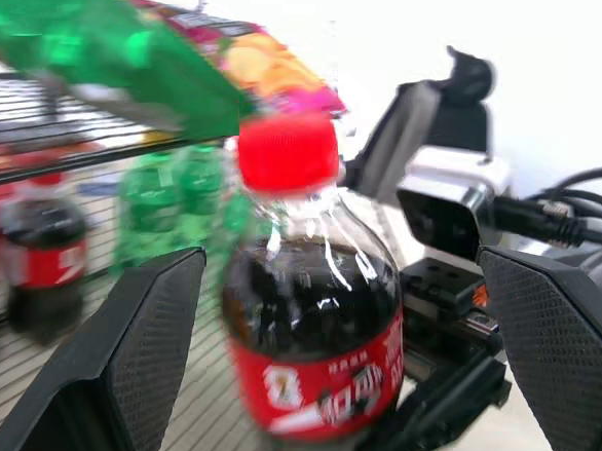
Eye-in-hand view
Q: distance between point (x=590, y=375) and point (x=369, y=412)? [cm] 8.3 cm.
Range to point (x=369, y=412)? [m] 0.134 m.
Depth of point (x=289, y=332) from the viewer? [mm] 122 mm.
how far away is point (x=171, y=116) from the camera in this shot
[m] 0.178 m.
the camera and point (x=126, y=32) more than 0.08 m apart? Yes.
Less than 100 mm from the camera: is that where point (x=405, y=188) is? No.
